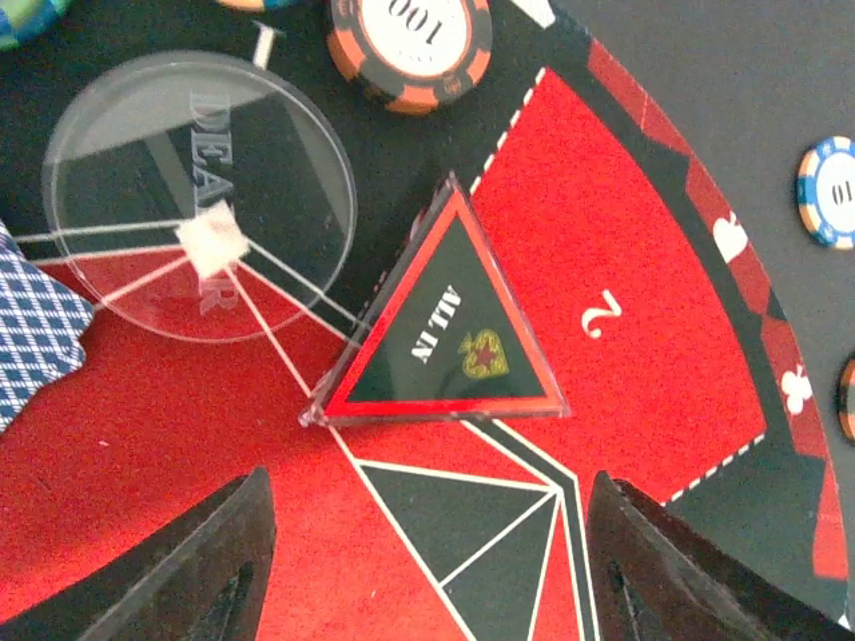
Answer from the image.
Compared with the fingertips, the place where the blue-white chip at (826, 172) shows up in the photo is higher.
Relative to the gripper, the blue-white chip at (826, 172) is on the right.
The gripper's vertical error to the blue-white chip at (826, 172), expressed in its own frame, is 1.6 inches up.
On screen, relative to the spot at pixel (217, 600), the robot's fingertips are higher.
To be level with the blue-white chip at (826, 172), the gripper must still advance 4.7 inches.
